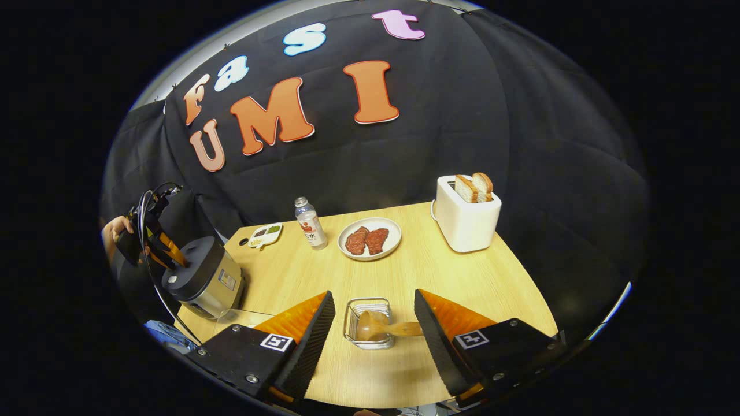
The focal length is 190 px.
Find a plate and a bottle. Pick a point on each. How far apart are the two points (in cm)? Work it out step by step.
Plate: pixel (373, 223), depth ≈ 64.9 cm
Bottle: pixel (307, 215), depth ≈ 52.6 cm
Offset in the image plane ≈ 20.1 cm
Depth offset = 64.9 − 52.6 = 12.3 cm
Straight-line distance = √(offset in the image plane² + depth offset²) = √(20.1² + 12.3²) = 23.6 cm
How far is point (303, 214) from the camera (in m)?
0.523
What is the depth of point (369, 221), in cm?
65.4
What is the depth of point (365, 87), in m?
0.511
